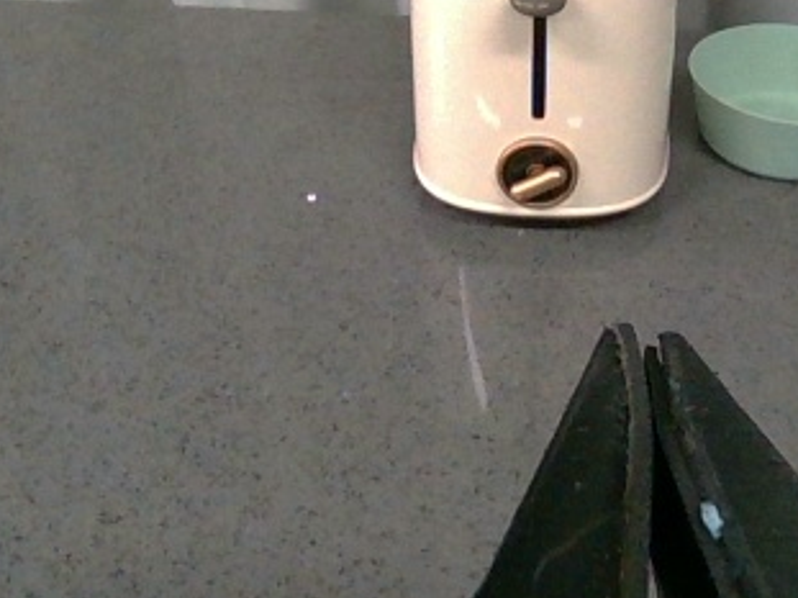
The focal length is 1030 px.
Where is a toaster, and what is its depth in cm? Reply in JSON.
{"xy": [540, 1], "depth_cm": 43.1}
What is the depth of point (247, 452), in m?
0.404
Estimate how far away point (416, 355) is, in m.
0.452
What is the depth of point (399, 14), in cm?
77.4
